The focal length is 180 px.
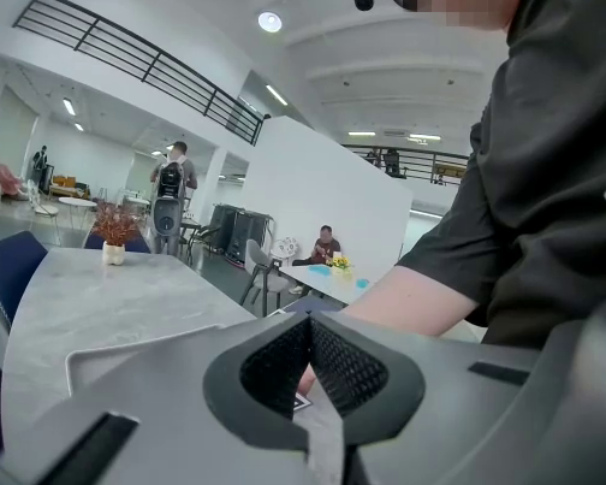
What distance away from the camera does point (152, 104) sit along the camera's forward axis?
2.232m

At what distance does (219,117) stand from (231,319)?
4602 millimetres

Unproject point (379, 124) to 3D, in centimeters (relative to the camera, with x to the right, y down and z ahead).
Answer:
(281.4, -426.1, 548.8)

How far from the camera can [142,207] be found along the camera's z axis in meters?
3.929

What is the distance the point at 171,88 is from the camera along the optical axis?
239.6 cm

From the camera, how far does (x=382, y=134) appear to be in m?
5.856

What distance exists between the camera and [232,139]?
12.154 feet

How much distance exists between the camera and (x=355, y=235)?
9.407 feet

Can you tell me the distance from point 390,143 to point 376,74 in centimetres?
306.8

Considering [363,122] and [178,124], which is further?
[363,122]

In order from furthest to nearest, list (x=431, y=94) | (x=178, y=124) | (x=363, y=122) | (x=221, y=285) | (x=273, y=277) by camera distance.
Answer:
(x=363, y=122), (x=431, y=94), (x=178, y=124), (x=221, y=285), (x=273, y=277)

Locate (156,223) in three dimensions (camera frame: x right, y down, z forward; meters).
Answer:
(-1.660, -0.178, 1.738)

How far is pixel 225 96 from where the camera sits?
3.260 m

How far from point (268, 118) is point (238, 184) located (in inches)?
95.58

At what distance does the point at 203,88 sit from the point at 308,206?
3.452 meters

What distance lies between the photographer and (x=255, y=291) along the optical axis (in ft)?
7.528

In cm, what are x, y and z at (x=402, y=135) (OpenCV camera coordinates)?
(368.0, -387.1, 546.1)

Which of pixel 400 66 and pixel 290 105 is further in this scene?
pixel 290 105

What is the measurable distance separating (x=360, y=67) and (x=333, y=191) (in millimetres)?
3882

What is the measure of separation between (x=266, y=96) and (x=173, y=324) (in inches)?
237.23

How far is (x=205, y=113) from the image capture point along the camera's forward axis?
3.068 m

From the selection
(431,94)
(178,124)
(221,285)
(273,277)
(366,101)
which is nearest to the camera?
(273,277)
